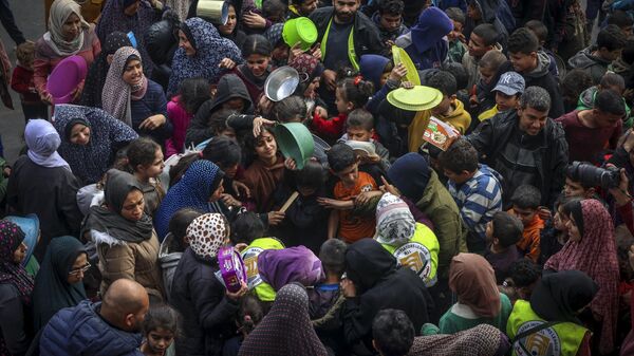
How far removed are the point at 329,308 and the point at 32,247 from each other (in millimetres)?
1701

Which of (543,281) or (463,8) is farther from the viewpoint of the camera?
(463,8)

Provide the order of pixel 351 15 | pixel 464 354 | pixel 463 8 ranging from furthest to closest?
pixel 463 8 → pixel 351 15 → pixel 464 354

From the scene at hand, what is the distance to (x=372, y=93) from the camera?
19.9 ft

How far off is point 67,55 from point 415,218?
3.32m

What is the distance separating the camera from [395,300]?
169 inches

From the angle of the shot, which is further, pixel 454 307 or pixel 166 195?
pixel 166 195

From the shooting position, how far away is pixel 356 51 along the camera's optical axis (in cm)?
694

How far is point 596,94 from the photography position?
6113 mm

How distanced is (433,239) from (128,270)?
1.71 m

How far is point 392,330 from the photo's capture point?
3814 mm

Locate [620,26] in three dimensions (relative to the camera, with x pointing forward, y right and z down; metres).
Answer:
(7.90, 2.82, -1.40)

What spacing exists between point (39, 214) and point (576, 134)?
370 centimetres

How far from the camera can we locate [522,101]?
5598 millimetres

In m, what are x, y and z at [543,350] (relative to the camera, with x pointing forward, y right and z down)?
(4.25, 1.13, 0.86)

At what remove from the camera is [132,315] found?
13.2 feet

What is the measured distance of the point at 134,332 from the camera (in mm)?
4086

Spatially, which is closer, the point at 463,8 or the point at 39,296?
the point at 39,296

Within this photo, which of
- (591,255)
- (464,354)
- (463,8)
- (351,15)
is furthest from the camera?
(463,8)

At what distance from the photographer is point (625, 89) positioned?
6.68 m

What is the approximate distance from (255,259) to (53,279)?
3.46 ft

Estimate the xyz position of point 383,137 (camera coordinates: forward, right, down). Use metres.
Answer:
(6.06, 0.47, -0.29)

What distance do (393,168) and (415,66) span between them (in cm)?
182
